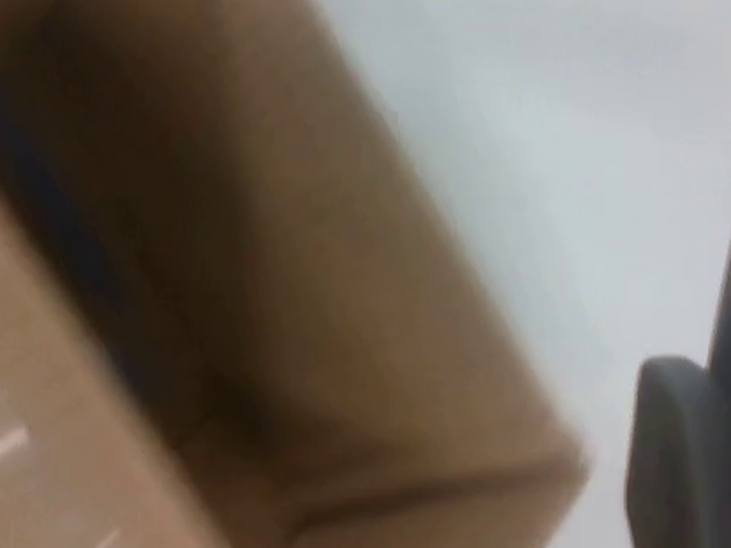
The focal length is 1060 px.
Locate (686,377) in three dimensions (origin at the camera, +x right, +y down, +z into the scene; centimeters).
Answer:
(3.4, 1.1, 11.2)

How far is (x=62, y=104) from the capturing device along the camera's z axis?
0.431 meters

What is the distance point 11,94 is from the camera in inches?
16.58

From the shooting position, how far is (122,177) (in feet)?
1.412

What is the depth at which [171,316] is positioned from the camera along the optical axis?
1.443ft

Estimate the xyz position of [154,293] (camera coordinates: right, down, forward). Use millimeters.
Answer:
(-88, 8, 441)

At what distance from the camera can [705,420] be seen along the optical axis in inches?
4.00

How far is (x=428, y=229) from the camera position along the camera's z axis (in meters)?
0.348

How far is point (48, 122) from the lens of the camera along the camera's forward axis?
430 millimetres

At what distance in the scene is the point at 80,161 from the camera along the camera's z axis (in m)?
0.435

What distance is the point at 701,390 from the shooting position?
11.0cm

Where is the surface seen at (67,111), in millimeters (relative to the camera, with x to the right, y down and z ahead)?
(-122, -66, 431)
